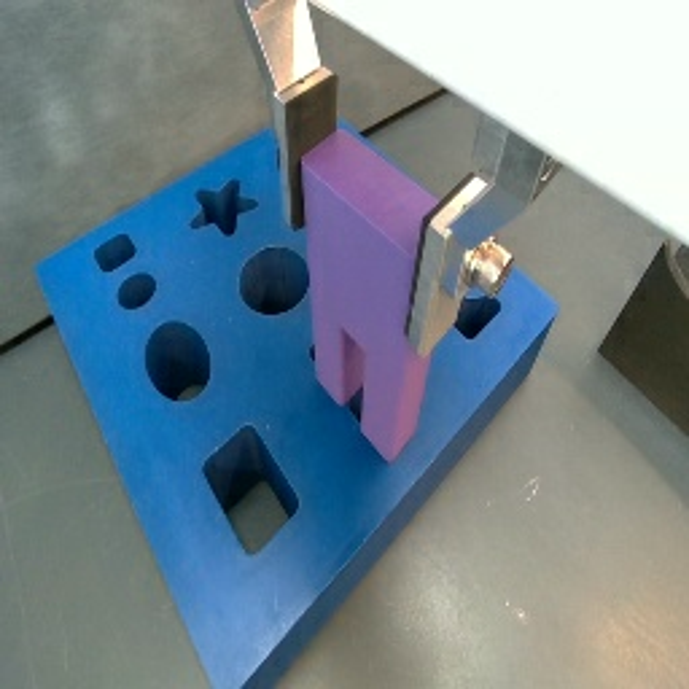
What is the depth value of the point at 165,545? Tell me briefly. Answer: Looks like 18 cm.
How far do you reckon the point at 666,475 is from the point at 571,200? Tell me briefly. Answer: Straight line: 19 cm.
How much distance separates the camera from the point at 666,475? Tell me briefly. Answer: I'd say 25 cm.
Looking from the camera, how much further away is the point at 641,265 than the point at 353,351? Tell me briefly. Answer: By about 13 cm.
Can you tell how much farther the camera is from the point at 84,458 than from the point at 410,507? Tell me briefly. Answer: That's about 4 cm.
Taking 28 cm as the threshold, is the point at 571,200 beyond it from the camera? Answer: yes
